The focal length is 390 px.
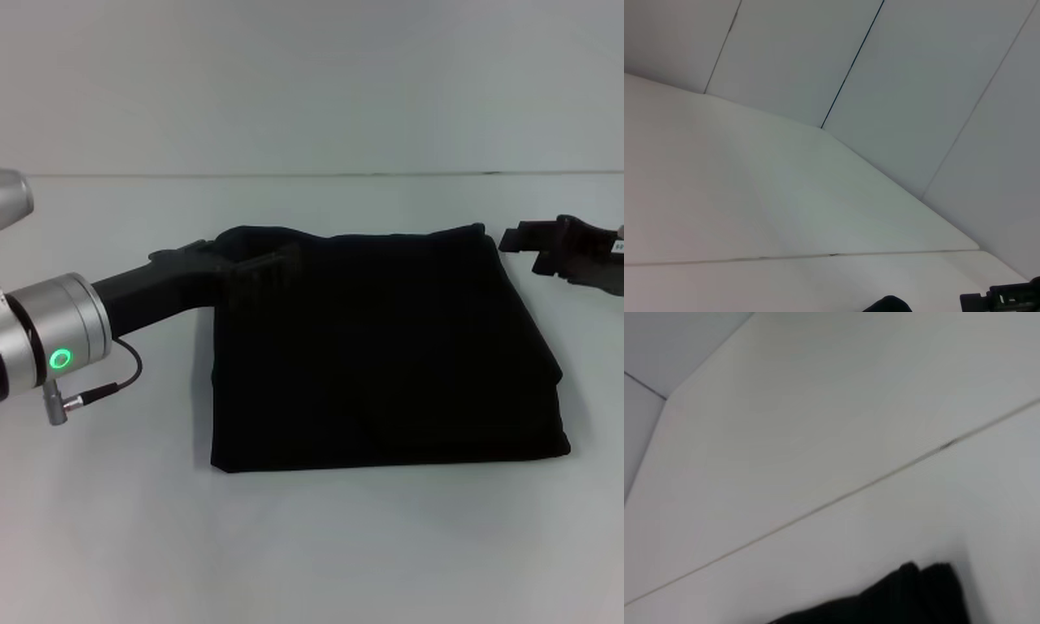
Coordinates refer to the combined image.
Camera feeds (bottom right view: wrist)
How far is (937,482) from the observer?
0.974 feet

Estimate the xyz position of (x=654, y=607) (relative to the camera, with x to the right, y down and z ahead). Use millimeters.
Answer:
(-230, 175, 504)

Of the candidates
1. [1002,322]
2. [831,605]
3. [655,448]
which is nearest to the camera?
[831,605]

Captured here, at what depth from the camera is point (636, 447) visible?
89.4 cm

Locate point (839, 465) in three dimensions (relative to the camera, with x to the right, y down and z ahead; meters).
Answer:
(0.004, -0.003, 0.388)

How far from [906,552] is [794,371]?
365 millimetres

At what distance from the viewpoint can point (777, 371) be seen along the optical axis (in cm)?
61.2

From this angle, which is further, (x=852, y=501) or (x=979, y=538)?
(x=852, y=501)

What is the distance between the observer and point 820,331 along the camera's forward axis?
575 millimetres

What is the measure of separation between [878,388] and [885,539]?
172mm

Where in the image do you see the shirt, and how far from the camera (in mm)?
(903, 598), 237 mm

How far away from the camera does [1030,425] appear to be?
267 millimetres

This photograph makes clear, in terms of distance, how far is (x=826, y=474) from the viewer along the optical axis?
39.6cm

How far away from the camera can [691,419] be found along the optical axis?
2.589 feet

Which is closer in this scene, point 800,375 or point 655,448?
point 800,375

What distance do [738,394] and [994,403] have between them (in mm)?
484

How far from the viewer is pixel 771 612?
350mm

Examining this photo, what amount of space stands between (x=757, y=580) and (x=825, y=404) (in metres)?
0.211
